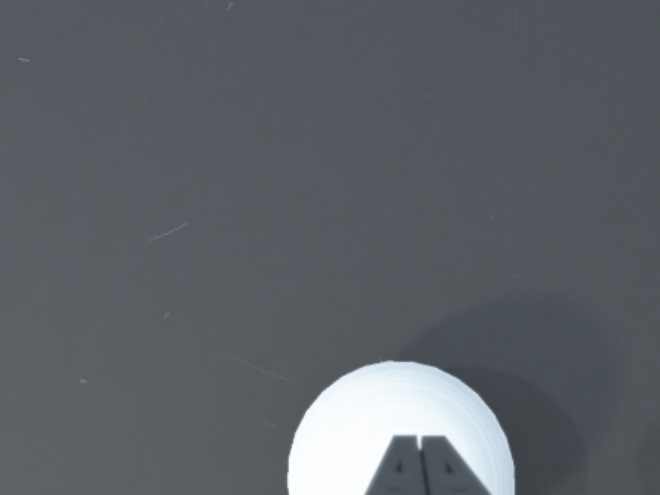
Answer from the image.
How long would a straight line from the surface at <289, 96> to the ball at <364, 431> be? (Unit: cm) Around 15.6 cm.
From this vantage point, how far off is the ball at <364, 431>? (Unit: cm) Looks like 15.9 cm.
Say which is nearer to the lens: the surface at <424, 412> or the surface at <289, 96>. The surface at <424, 412> is in front.
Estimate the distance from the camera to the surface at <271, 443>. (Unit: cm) The depth is 22.1 cm.
